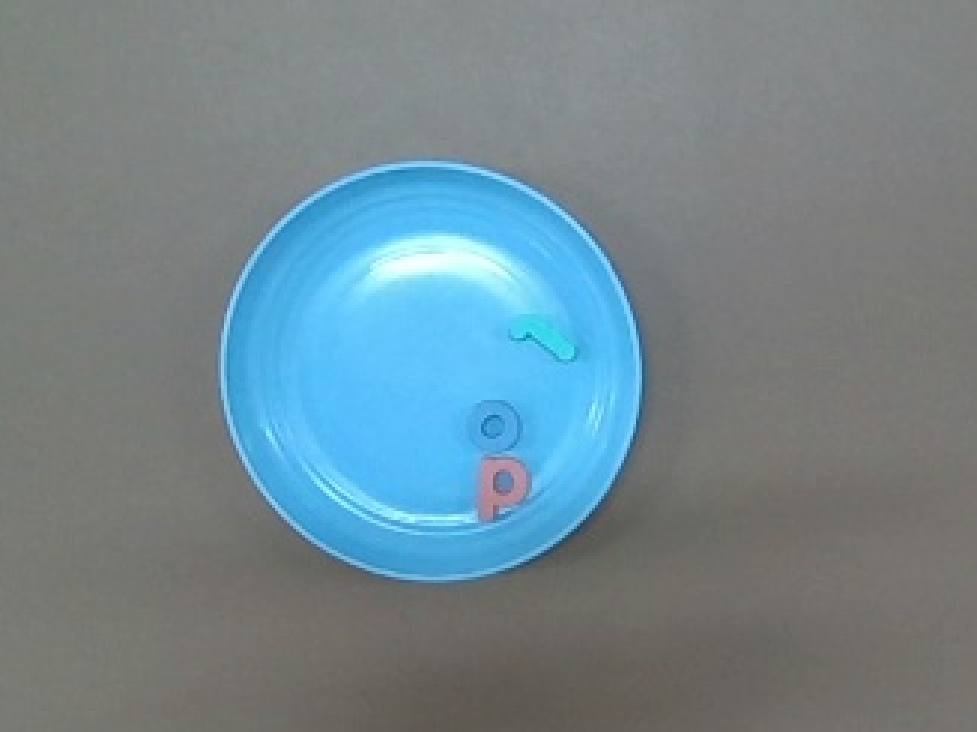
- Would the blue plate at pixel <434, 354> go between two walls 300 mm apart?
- yep
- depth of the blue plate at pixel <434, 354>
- 0.562 m
